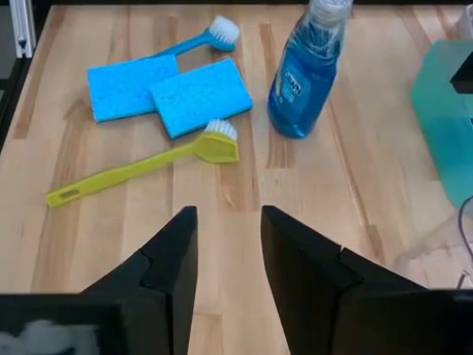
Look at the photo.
To nudge the sponge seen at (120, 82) with the gripper, which way should the gripper head, left or right, from the camera's view? Left.
If the gripper moved a little to the left in this view, would it get closer to the sponge? Yes.
Which edge of the photo, right or left, is the yellow-green handle farther from? Right.
